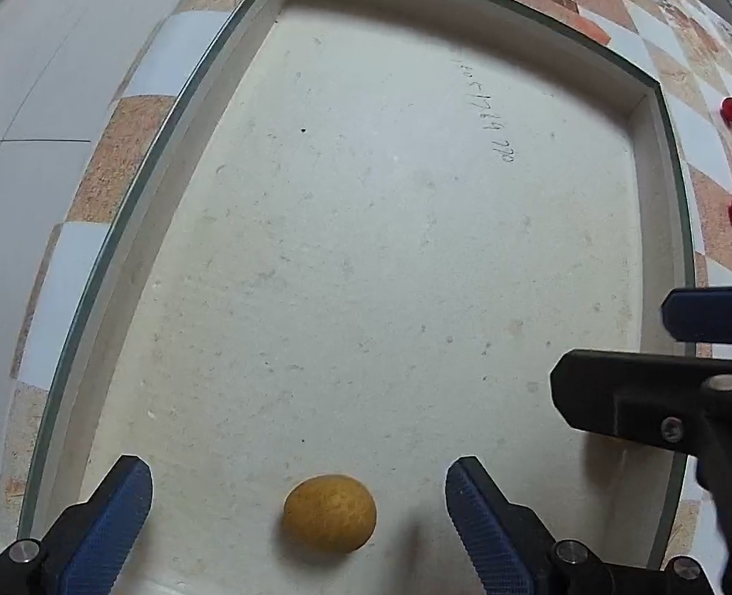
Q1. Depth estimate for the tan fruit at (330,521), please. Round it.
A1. Around 11cm

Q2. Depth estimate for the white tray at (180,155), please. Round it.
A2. Around 14cm

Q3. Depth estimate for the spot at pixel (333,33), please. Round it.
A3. Around 19cm

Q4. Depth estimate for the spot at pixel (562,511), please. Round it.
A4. Around 14cm

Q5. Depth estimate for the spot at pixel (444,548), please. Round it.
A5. Around 13cm

